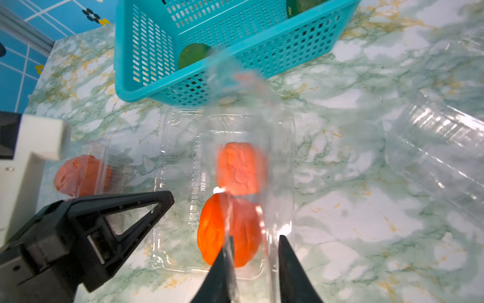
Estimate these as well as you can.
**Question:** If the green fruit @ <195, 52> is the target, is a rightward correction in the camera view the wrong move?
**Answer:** yes

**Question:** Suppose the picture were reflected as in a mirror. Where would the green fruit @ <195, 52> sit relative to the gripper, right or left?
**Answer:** right

